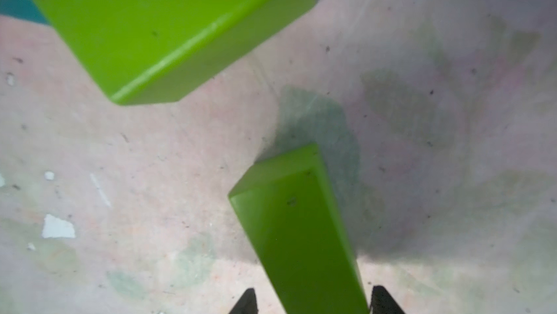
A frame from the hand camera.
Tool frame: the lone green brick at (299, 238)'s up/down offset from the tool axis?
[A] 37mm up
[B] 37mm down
A
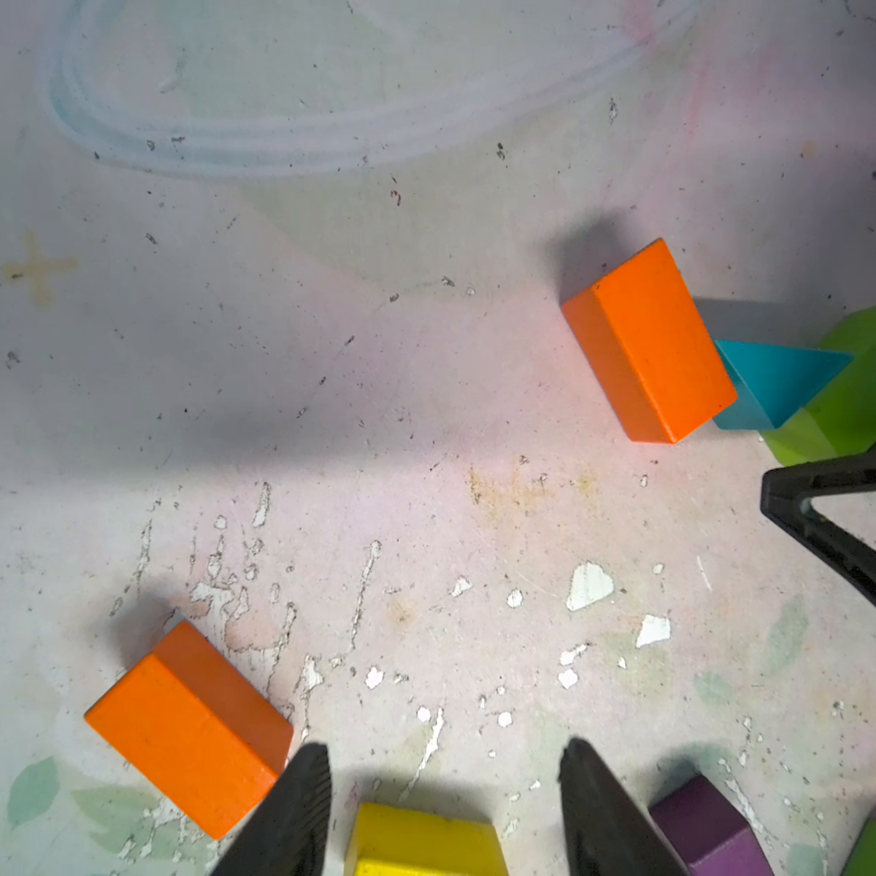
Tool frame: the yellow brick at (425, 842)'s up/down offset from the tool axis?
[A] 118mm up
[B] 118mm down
B
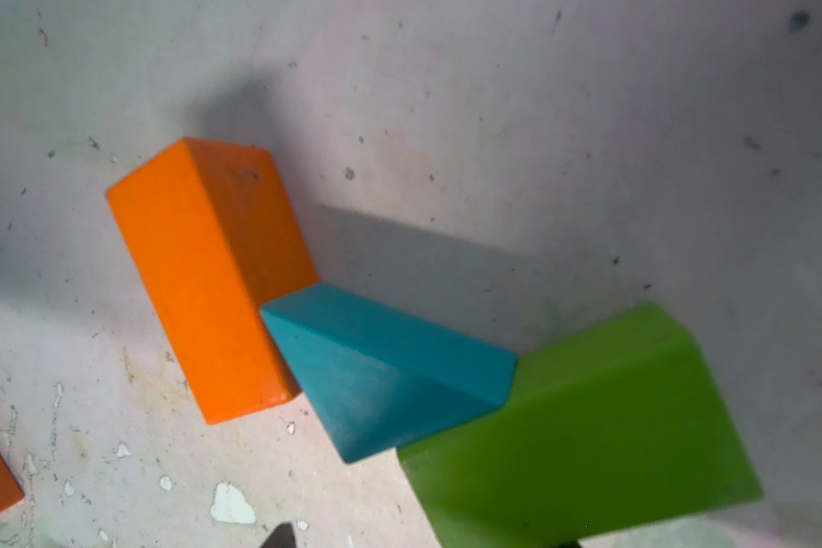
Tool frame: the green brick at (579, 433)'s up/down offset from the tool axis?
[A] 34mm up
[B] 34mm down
A
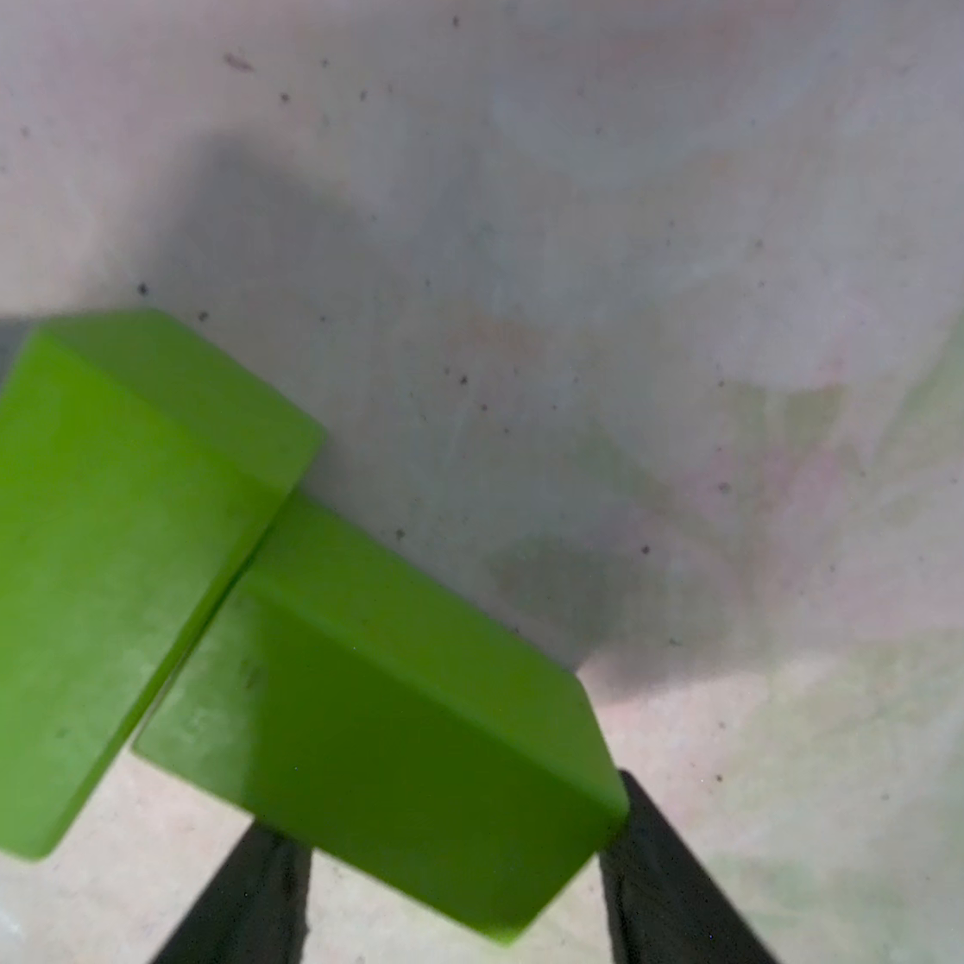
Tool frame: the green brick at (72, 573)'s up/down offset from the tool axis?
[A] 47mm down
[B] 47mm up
B
